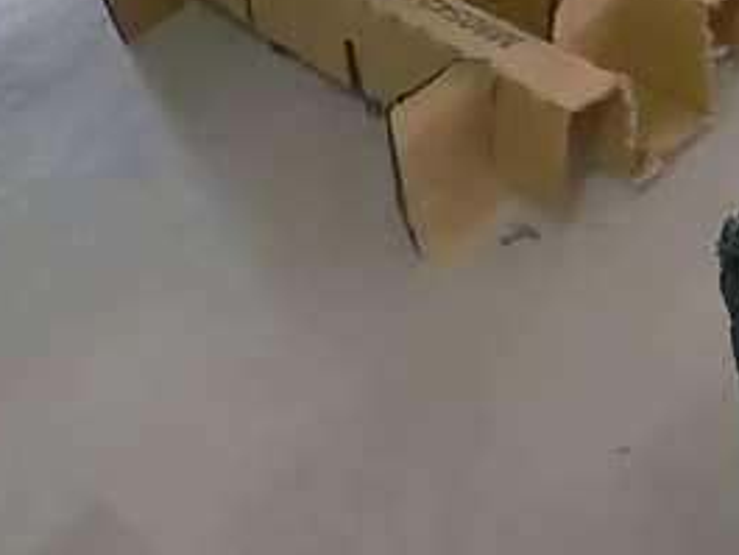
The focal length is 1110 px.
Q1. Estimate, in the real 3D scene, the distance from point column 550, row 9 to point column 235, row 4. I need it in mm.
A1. Approx. 97 millimetres

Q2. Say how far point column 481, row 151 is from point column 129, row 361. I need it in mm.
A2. Approx. 90 millimetres

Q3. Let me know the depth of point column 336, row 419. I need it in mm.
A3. Approx. 226 millimetres

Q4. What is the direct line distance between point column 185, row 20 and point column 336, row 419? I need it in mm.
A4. Approx. 155 millimetres

